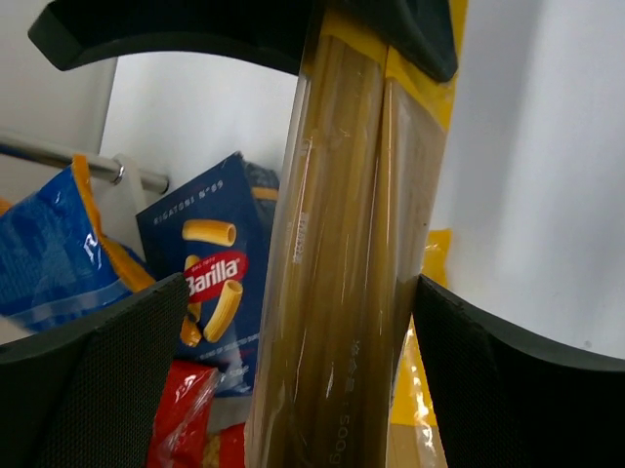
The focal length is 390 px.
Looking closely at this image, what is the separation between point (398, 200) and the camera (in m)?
0.12

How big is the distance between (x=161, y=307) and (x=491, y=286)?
26.6cm

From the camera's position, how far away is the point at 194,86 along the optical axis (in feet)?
1.59

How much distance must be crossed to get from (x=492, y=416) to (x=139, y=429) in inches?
3.56

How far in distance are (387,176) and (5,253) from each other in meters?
0.35

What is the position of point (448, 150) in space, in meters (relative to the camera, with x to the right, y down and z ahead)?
(0.118, -0.075, 0.331)

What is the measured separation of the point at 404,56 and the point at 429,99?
0.78 inches

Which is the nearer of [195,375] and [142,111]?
[195,375]

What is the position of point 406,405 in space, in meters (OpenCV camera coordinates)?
(0.074, 0.131, 0.298)

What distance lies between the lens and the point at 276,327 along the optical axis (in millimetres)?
110

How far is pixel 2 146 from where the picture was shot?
0.33 metres

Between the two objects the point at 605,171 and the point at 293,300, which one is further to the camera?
the point at 605,171

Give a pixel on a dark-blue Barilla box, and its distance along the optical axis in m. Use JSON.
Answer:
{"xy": [210, 273], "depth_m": 0.346}

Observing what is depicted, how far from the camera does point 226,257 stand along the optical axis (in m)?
0.34

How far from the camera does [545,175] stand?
29.5 centimetres

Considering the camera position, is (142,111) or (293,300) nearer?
(293,300)

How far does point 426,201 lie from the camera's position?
0.13 m

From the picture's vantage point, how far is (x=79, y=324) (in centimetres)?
9.6

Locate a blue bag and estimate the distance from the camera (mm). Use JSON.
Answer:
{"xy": [59, 253], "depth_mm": 305}
